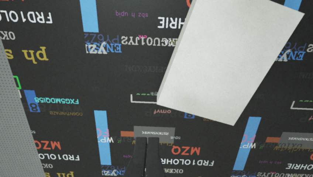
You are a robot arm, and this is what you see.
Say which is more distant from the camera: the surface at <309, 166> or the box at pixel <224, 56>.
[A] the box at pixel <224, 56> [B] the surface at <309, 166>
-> [B]
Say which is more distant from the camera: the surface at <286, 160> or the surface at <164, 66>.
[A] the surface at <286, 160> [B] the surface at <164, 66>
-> [A]
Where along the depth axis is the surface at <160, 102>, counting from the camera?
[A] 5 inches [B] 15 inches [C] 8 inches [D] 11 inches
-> [B]
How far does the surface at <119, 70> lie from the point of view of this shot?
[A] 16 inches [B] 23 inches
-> [A]
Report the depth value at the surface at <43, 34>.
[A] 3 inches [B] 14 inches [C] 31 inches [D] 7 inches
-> [B]
